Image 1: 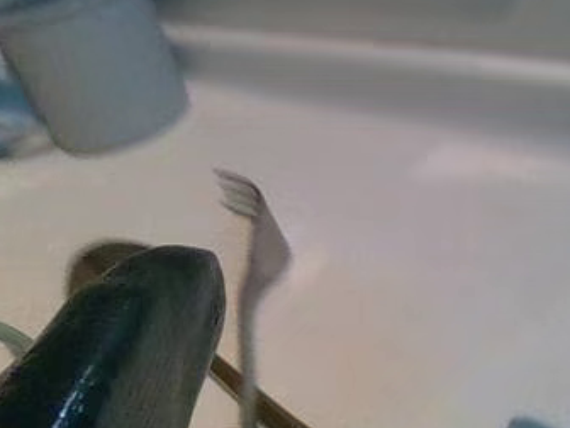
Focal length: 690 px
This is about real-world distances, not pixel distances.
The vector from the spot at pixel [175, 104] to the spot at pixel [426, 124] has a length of 154 millimeters.
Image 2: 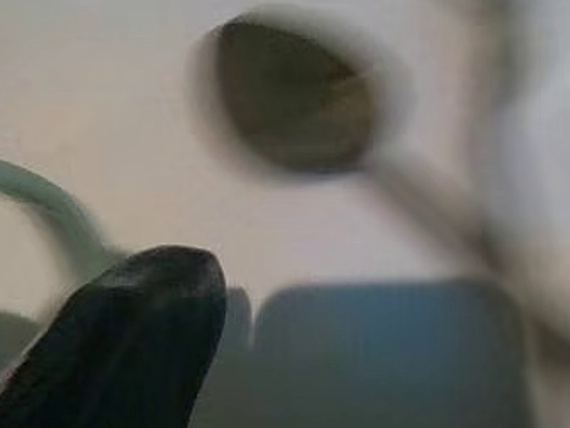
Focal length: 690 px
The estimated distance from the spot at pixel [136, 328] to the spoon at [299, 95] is 120 millimeters.
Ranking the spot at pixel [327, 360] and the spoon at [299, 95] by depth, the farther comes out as the spoon at [299, 95].
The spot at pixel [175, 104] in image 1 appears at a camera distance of 400 millimeters.
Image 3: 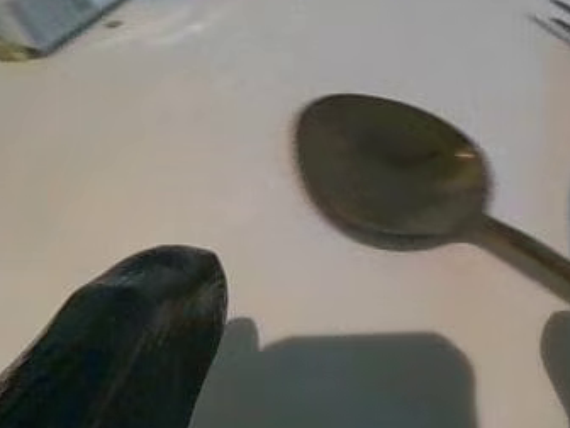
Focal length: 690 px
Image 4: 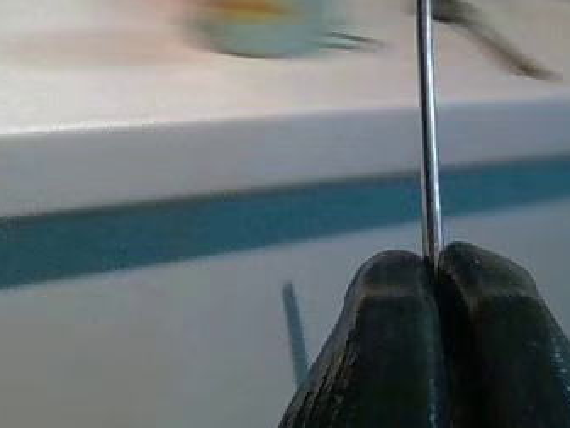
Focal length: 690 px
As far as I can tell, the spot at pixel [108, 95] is 328 millimeters from the camera.
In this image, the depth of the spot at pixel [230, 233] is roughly 347 millimeters.
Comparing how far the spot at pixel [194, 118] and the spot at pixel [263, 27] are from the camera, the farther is the spot at pixel [263, 27].
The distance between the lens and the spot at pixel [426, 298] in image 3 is 160 millimeters.
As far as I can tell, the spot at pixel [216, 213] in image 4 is 338 millimeters from the camera.
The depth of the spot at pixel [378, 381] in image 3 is 151 millimeters.
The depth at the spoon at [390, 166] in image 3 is 181 millimeters.
